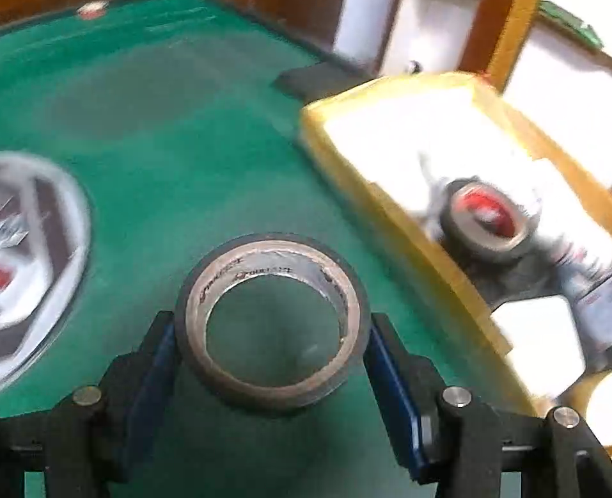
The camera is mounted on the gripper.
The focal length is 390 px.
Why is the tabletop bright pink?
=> It isn't pink; it's green.
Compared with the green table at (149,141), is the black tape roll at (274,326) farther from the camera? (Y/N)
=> N
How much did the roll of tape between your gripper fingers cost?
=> I can't tell its price from a photo.
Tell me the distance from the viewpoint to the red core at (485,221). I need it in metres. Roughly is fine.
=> 0.22
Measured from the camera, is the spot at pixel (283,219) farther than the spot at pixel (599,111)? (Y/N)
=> N
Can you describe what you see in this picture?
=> A dark roll of tape sits between two black gripper fingers over a green surface, with a yellow-edged open box of assorted items to the right and part of a round, patterned object to the left.
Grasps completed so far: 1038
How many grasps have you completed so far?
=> 1038 grasps.
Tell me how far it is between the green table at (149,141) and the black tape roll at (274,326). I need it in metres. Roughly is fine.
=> 0.17
